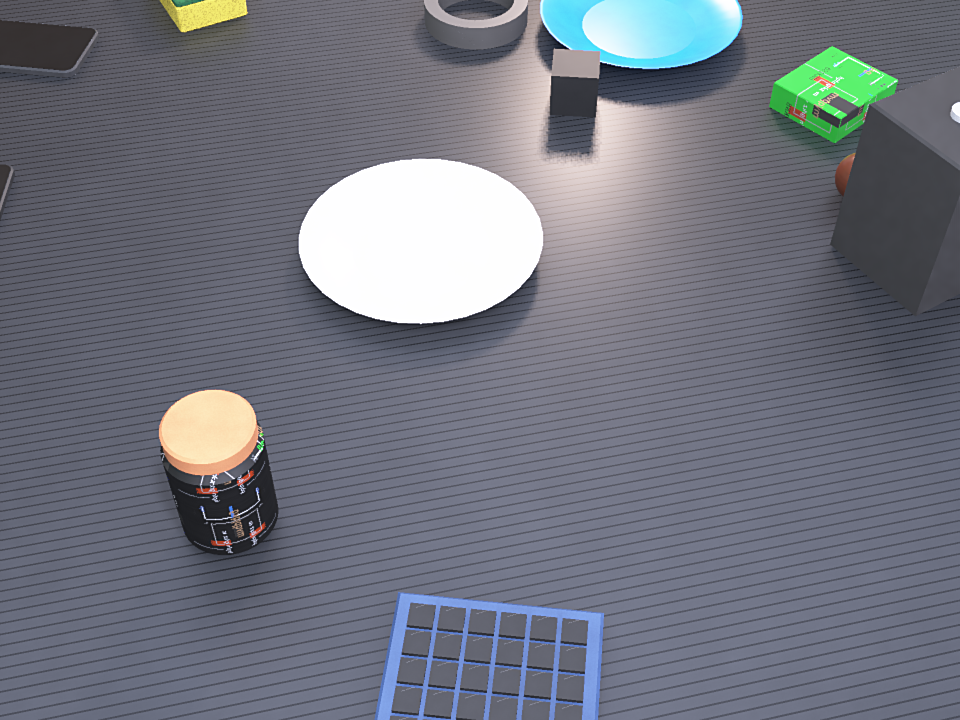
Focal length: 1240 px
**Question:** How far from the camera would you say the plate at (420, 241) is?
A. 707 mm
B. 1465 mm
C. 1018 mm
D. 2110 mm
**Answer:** C

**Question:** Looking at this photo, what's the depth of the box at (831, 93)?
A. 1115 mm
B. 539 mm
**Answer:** A

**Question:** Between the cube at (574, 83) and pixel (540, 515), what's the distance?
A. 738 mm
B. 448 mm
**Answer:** B

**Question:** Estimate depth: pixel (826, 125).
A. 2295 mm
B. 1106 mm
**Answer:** B

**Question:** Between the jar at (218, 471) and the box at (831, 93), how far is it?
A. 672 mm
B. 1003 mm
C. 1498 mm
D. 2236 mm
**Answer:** A

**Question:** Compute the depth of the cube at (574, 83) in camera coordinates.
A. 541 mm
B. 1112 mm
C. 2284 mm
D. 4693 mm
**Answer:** B

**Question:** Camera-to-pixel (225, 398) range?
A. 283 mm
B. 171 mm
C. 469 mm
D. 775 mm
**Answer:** D

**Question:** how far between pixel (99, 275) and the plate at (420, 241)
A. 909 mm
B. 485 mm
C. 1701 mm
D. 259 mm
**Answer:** D

